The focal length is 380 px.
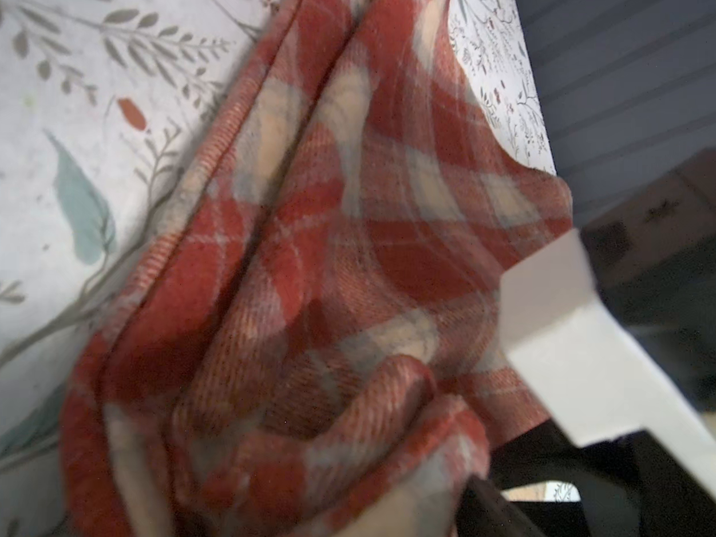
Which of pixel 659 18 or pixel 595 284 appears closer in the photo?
pixel 595 284

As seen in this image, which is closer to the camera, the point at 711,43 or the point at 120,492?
the point at 120,492

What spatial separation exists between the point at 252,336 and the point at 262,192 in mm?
49

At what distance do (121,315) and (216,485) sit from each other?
43 mm

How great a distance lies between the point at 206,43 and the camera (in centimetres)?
13.3

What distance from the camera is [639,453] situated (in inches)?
5.20

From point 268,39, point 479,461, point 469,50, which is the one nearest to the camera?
point 479,461

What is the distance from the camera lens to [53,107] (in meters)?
0.09

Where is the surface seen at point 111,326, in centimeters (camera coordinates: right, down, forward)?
(-5.8, 1.3, 8.4)

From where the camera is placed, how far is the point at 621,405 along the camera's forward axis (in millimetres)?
80

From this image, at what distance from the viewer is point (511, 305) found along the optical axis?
3.63 inches

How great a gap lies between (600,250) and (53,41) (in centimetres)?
13.7

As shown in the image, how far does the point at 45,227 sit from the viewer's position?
0.08 meters

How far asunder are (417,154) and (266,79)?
108 millimetres

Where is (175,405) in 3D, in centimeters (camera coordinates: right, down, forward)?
(-4.7, 3.3, 9.3)

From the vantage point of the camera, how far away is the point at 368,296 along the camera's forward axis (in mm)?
164

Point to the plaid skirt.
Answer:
[333, 250]

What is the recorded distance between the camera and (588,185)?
2.020ft
